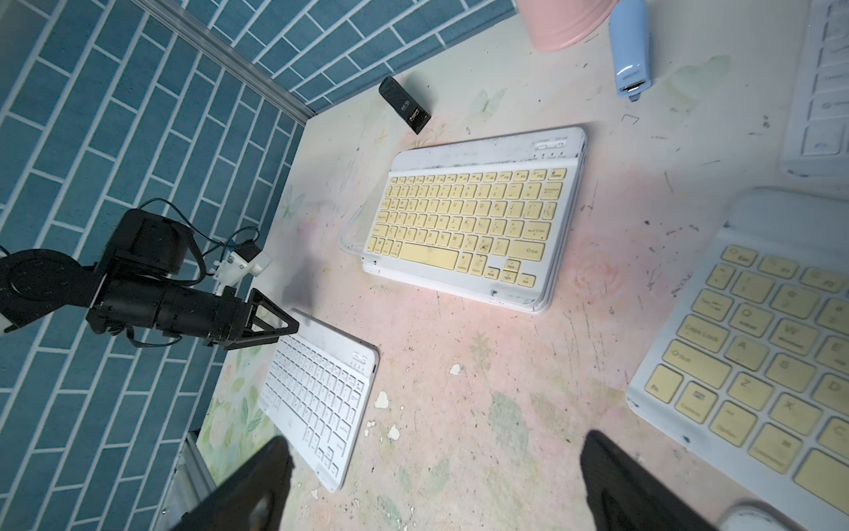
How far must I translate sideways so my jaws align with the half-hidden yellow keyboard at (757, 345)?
right: 7.2 in
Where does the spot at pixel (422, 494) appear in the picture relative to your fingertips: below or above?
below
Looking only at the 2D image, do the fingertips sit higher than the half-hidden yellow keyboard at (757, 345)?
no
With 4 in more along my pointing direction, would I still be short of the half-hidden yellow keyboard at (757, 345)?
no
